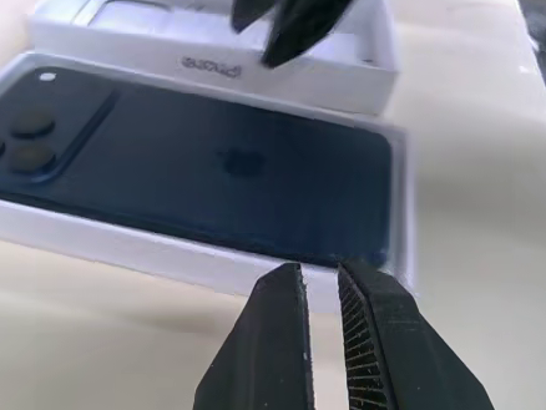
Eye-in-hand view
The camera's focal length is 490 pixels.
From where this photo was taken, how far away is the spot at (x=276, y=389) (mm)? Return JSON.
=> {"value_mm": 60}
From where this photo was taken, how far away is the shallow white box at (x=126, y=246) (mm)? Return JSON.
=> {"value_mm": 157}
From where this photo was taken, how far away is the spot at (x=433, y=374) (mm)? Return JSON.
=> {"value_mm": 62}
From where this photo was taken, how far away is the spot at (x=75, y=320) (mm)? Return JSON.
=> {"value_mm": 152}
